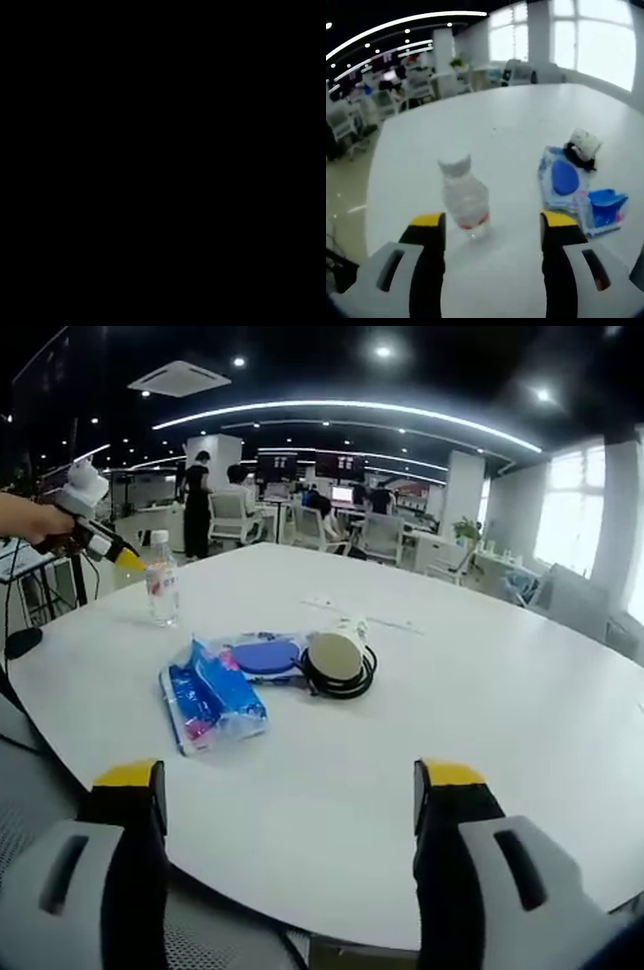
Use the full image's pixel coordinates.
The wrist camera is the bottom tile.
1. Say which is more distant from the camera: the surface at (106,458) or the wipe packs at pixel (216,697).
The surface at (106,458)
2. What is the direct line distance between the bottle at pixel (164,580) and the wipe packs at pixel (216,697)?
Approximately 28 centimetres
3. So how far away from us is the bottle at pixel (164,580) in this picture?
Approximately 42 centimetres
